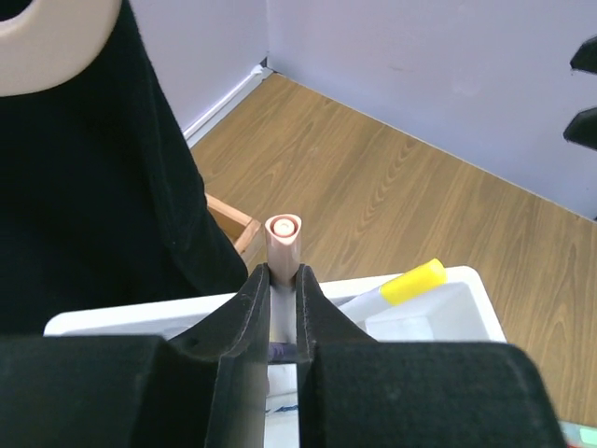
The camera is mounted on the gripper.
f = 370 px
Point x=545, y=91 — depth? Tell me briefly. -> Approximately 522 mm.
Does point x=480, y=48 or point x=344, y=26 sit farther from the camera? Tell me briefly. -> Point x=344, y=26, by depth.
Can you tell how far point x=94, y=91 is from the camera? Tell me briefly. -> It's 135 mm away.
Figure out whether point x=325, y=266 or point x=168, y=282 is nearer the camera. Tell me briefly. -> The closer one is point x=168, y=282.
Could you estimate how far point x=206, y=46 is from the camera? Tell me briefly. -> Roughly 564 mm.
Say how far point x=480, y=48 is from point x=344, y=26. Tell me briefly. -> Just about 219 mm.
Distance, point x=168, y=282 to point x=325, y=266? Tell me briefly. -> About 289 mm.
